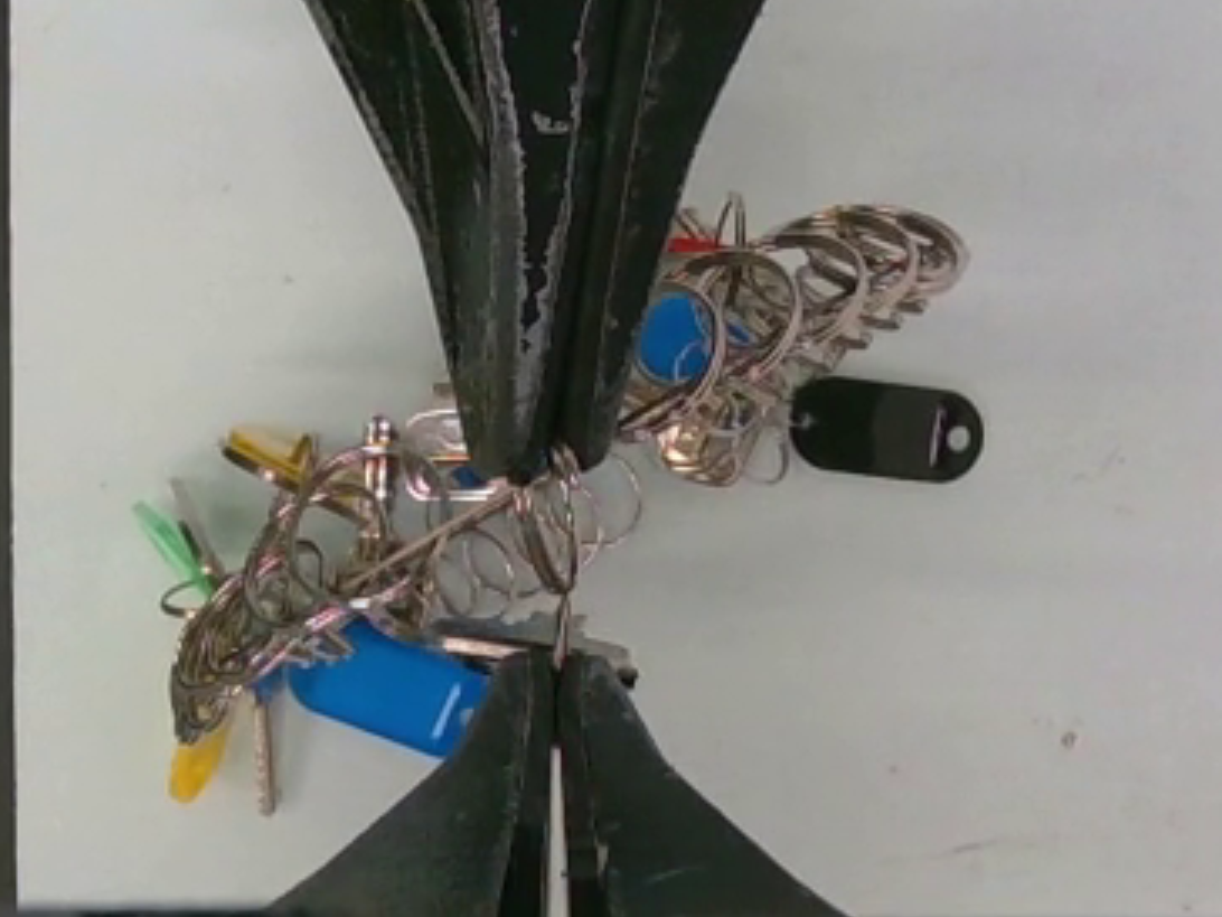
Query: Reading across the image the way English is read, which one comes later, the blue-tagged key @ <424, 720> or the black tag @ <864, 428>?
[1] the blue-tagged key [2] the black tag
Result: [2] the black tag
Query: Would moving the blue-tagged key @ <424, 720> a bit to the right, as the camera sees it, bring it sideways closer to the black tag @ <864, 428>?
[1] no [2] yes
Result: [2] yes
